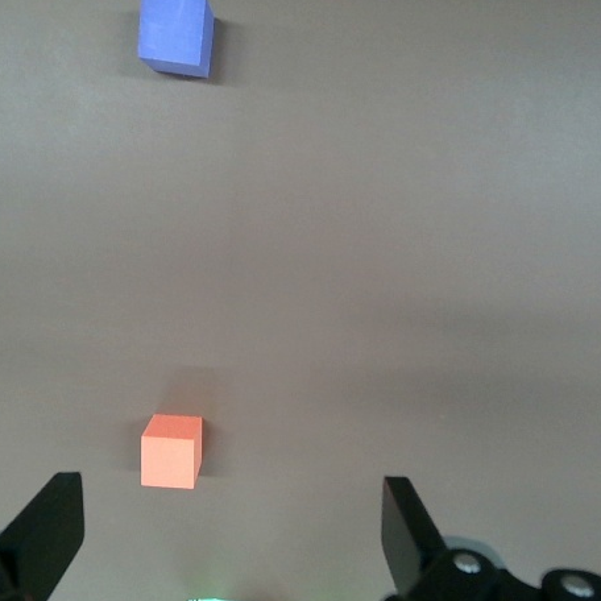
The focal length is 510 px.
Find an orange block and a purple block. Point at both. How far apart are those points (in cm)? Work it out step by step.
Orange block: pixel (171, 451), depth ≈ 57.8 cm
Purple block: pixel (173, 32), depth ≈ 47.3 cm
Offset in the image plane ≈ 42.2 cm
Depth offset = 57.8 - 47.3 = 10.5 cm
Total distance = sqrt(offset in the image plane^2 + depth offset^2) = sqrt(42.2^2 + 10.5^2) = 43.5 cm
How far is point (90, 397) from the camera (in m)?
0.626
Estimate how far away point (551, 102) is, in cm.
54.0
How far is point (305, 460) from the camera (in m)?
0.642
